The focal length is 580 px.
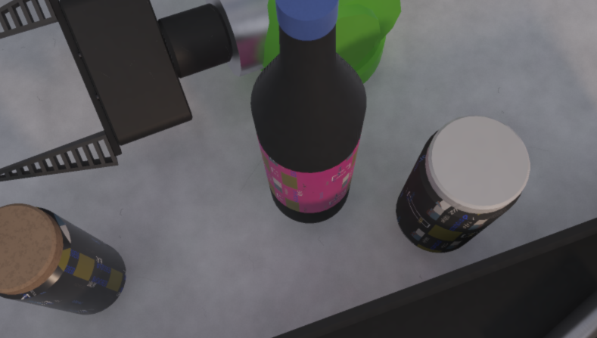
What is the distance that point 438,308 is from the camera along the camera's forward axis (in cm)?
50.9

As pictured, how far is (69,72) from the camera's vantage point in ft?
1.960

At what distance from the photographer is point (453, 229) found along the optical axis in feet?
1.429

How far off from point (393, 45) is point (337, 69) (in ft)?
0.952

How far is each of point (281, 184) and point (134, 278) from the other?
18.2 cm

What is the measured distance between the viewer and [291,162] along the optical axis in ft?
1.257

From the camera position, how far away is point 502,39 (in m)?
0.598

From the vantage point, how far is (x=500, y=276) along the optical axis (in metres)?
0.517

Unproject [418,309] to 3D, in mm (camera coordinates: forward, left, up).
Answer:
(509, -107, -125)

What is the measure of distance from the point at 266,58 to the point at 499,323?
0.305 m

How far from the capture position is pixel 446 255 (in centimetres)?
52.7

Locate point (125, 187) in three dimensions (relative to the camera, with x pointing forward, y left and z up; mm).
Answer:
(556, 166, -17)

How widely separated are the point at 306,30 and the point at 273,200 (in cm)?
29.5

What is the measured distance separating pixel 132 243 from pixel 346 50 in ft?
0.867

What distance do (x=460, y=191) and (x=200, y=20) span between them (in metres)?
0.242

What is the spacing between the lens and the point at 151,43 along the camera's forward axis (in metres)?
0.455

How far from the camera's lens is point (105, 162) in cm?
47.0

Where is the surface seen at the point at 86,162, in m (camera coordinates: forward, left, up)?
(0.474, 0.174, 0.005)
